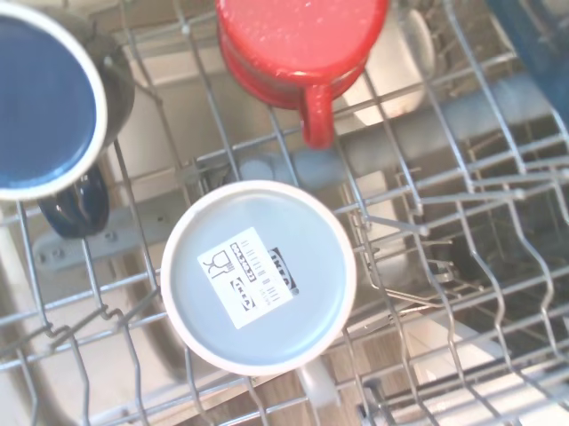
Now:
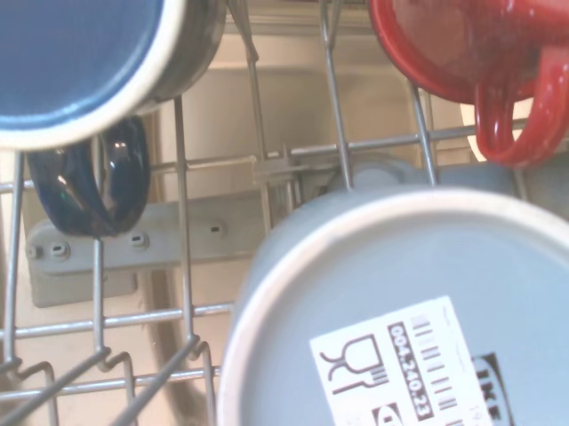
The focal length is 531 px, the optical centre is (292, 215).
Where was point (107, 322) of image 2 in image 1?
[101, 289]
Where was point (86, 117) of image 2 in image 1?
[67, 174]
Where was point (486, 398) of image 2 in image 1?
[277, 267]
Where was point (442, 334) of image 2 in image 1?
[253, 243]
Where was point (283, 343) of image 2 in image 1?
[184, 261]
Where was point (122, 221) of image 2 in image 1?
[96, 224]
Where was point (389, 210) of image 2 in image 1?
[218, 195]
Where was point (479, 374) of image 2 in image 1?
[272, 257]
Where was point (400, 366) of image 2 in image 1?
[238, 261]
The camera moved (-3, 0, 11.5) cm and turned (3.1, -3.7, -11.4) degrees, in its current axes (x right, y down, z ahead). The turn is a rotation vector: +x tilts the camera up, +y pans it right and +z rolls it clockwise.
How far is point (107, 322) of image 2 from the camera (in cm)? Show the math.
In image 1: (101, 289)
Lens distortion: small
With the camera's turn undone = (101, 289) rotated by (-3.1, 3.7, 11.4) degrees = (124, 281)
Shift in y = 281 - 322 = -41 px
Pixels from centre = 281 - 215 = 66 px
Depth = (focal length × move down - pixels from centre × move ahead) / shift = (531 × 0 - 66 × 11.5) / (-41) = (0 - 759) / (-41) = -759 / (-41) = 18.5 cm
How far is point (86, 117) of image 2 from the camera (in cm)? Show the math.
In image 1: (67, 174)
Lens distortion: small
With the camera's turn undone = (67, 174) rotated by (-3.1, 3.7, 11.4) degrees = (116, 164)
Shift in y = 164 - 117 = 47 px
Pixels from centre = 164 - 215 = -51 px
Depth = (focal length × move down - pixels from centre × move ahead) / shift = (531 × 0 - (-51) × 11.5) / 47 = (0 - (-586.5)) / 47 = 586.5 / 47 = 12.5 cm
